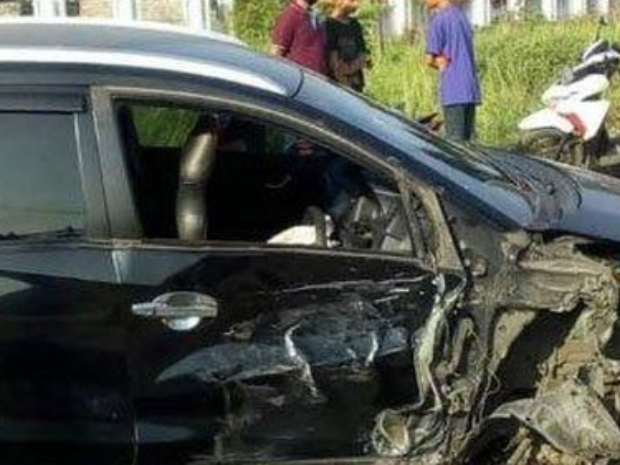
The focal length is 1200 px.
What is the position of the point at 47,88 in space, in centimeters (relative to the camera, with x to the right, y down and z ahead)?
(-89, -49, 407)

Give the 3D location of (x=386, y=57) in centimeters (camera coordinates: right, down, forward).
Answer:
(99, -228, 1578)

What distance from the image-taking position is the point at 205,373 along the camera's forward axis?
4061 mm

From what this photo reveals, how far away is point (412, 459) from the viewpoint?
424 centimetres

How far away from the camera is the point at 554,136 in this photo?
9.50 m

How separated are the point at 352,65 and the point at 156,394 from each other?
4966 millimetres

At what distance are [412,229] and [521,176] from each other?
895 mm

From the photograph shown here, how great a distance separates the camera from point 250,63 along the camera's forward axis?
457 centimetres

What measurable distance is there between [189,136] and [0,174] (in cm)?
73

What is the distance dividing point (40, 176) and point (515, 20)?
2030 cm

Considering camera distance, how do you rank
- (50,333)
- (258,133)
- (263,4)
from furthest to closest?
1. (263,4)
2. (258,133)
3. (50,333)

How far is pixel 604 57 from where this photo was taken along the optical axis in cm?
981

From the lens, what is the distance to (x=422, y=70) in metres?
13.5

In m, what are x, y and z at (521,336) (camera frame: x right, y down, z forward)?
(0.75, 0.37, 4.27)

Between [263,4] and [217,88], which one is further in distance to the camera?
[263,4]

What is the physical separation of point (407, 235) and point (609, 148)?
6.09m

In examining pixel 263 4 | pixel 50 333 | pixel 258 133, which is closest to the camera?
pixel 50 333

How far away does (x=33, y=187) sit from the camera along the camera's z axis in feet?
13.2

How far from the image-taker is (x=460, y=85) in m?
8.98

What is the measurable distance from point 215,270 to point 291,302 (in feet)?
0.92

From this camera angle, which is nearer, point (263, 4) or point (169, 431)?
point (169, 431)

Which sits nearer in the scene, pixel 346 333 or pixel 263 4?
pixel 346 333

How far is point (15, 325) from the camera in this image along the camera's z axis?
3953 millimetres
